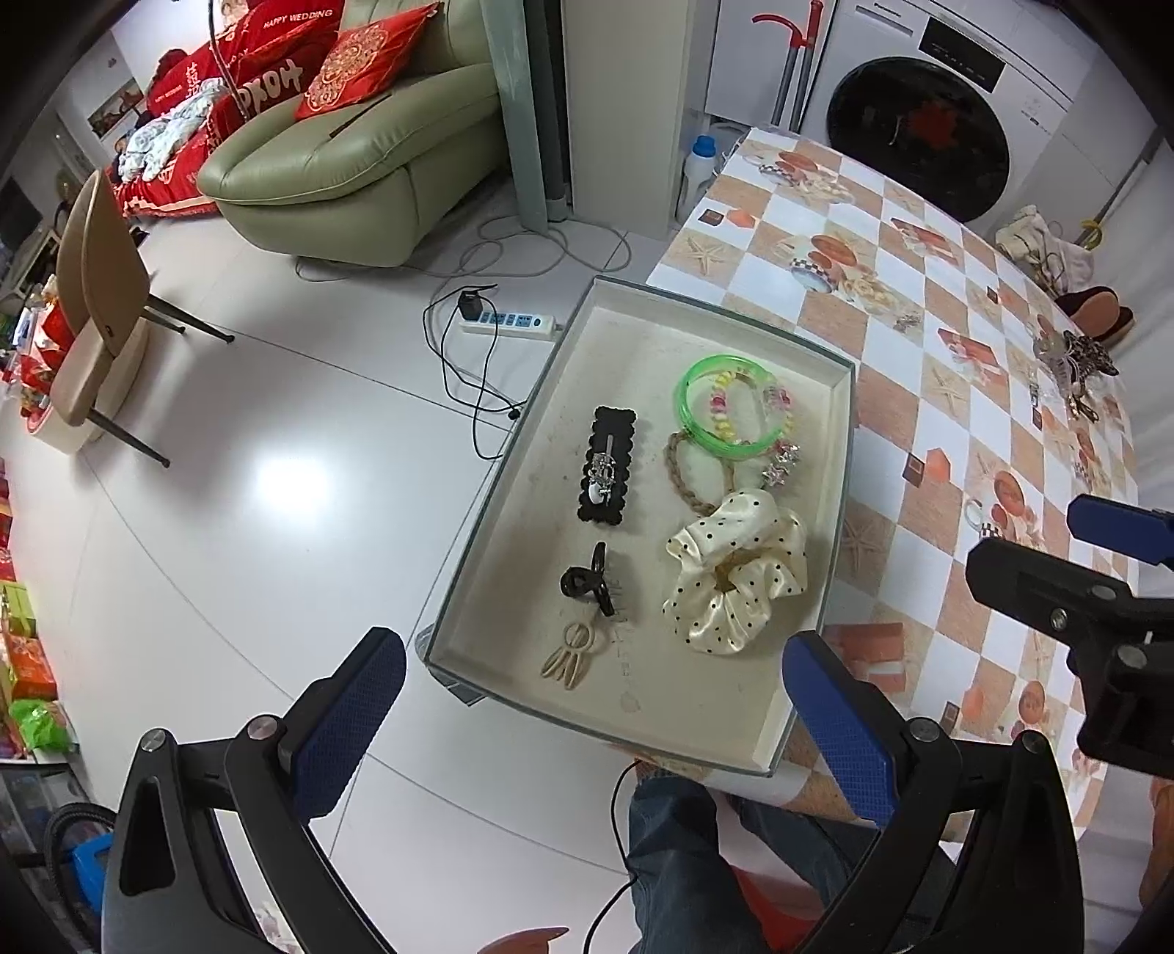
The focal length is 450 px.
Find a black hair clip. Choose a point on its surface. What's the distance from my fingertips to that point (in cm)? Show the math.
Where the fingertips would meet: at (591, 619), depth ~ 13.1 cm
Black hair clip: at (580, 581), depth ~ 26.3 cm
Forward = object depth - fingertip depth = 26.3 - 13.1 = 13.2 cm
Right of the fingertips ~ -0.7 cm
Down from the fingertips ~ 1.2 cm
Total distance = sqrt(forward**2 + right**2 + down**2) = sqrt(13.2**2 + (-0.7)**2 + 1.2**2) = 13.3 cm
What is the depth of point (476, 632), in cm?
26.6
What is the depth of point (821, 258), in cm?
36.4
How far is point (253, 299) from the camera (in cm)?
108.6
